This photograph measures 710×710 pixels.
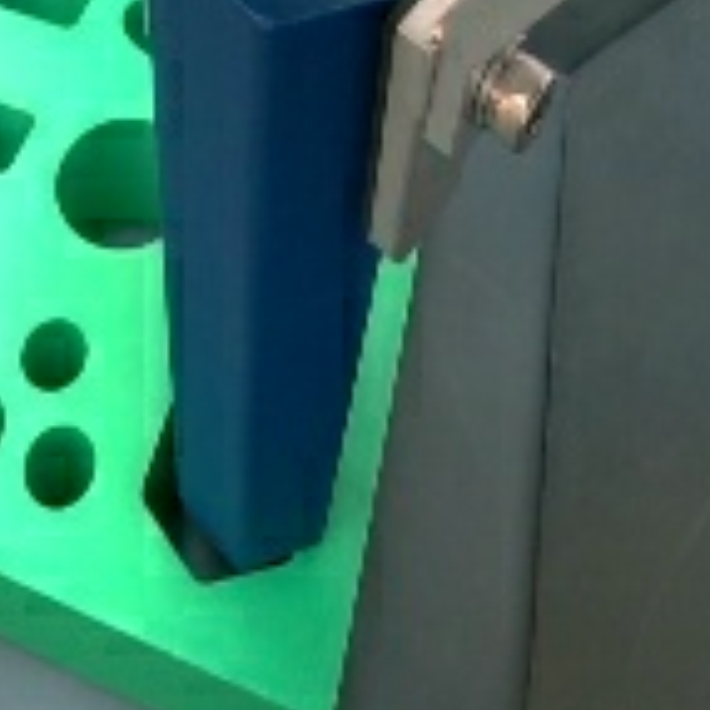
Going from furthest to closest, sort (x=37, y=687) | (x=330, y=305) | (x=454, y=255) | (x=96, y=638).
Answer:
(x=454, y=255) → (x=37, y=687) → (x=96, y=638) → (x=330, y=305)

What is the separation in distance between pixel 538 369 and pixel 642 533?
8.1cm

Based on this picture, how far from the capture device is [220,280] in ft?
0.49

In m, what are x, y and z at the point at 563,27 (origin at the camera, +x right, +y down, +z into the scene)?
(0.108, -0.129, 0.410)

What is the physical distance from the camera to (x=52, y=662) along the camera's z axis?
0.25m

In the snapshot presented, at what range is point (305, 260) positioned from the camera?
14.5 cm

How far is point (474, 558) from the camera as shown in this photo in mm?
295

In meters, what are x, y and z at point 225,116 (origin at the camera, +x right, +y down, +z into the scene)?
(-0.021, -0.029, 0.124)

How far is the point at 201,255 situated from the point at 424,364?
190 mm

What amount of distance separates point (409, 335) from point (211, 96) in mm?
217

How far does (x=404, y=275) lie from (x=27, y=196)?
14.1cm

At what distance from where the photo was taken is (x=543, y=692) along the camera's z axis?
0.874ft

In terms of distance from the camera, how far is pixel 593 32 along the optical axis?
40.8 cm

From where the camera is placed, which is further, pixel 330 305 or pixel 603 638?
pixel 603 638

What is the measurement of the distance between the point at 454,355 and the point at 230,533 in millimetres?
151

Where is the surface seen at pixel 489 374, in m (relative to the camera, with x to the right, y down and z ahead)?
(0.054, 0.005, 0.333)

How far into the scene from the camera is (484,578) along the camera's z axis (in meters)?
0.29

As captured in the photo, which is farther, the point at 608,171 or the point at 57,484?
the point at 608,171

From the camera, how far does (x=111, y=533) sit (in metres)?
0.22

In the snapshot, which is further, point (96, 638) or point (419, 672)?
point (419, 672)

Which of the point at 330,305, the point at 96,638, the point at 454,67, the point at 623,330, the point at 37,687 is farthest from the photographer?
the point at 623,330

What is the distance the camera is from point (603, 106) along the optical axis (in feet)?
1.27

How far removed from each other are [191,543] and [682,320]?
0.19 meters
